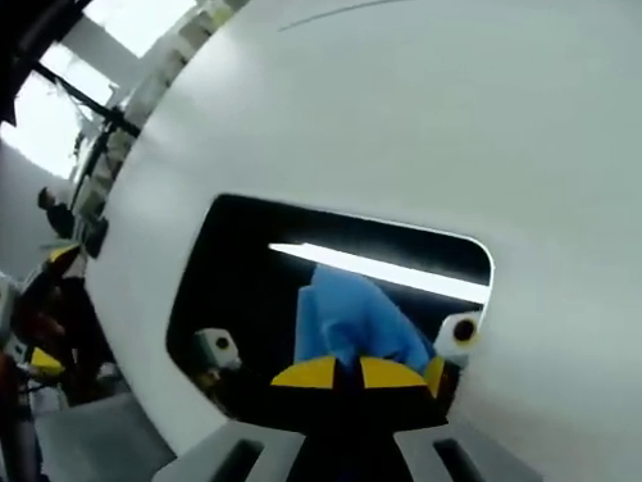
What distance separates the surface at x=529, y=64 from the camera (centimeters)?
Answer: 13.0 centimeters.
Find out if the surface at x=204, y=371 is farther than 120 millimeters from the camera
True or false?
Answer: True.
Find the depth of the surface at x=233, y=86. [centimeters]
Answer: 33.6 centimeters.
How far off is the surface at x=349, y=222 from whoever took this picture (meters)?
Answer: 0.160 meters.
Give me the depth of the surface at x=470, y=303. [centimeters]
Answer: 11.2 centimeters.
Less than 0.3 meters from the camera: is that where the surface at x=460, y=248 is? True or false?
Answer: True.
